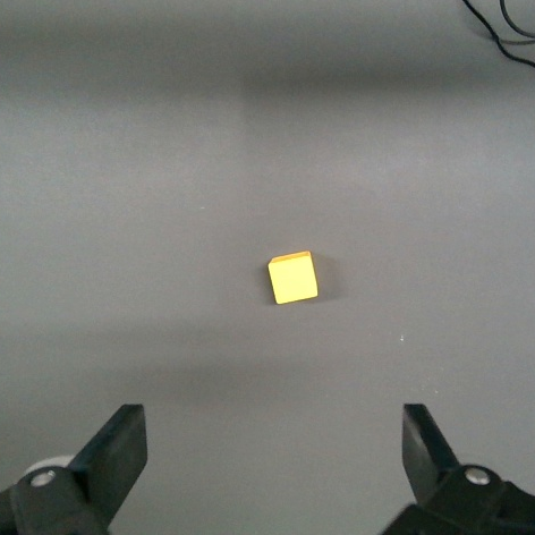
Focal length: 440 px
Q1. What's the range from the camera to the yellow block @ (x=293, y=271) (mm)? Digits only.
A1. 521

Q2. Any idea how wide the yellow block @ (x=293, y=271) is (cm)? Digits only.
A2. 5.1

